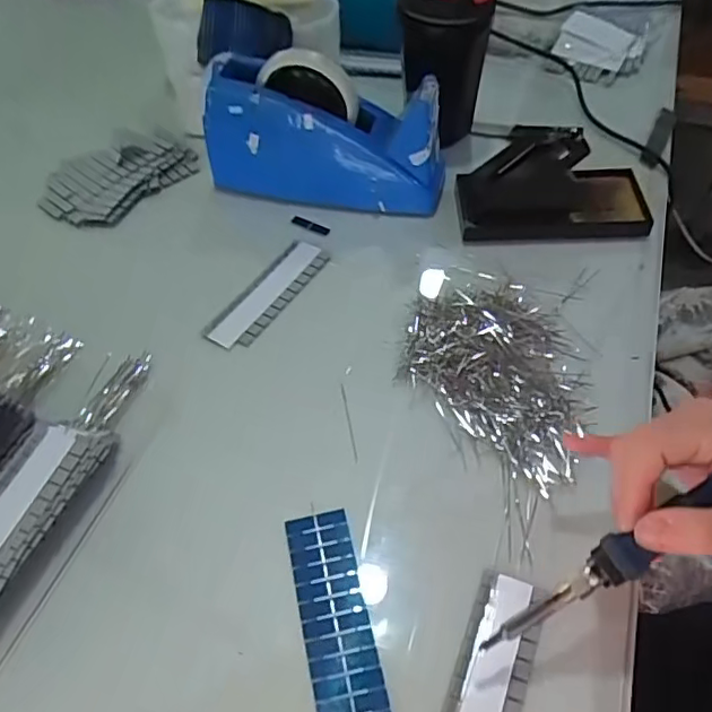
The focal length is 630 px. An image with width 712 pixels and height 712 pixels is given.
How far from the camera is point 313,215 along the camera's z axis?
1.903ft

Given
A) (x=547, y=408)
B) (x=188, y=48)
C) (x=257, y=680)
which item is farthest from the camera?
(x=188, y=48)

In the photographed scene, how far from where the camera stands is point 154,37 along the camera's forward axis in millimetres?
663

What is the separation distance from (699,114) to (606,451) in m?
1.26

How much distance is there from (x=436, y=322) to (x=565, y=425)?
12.1 centimetres

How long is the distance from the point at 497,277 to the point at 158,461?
303 mm

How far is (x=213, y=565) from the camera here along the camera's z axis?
391 mm

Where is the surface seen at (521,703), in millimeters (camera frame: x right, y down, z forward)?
(88, 185, 337)

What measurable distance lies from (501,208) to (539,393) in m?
0.18

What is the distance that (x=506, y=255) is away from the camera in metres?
0.55

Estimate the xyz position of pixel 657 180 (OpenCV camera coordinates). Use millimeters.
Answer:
(295, -172, 621)

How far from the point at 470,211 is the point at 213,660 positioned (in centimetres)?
40.0

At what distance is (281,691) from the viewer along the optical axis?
352mm

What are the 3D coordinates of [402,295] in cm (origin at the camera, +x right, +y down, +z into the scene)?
(3.8, -4.9, 51.3)

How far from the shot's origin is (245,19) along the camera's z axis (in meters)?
0.58

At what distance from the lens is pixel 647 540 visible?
292 mm

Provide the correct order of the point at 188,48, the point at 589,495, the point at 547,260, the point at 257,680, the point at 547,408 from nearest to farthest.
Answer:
the point at 257,680, the point at 589,495, the point at 547,408, the point at 547,260, the point at 188,48

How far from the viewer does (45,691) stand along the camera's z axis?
35.4 centimetres

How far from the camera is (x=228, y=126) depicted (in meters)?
0.55

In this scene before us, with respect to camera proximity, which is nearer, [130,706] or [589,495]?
[130,706]

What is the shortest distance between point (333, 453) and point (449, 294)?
6.50 inches

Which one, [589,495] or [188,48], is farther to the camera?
[188,48]
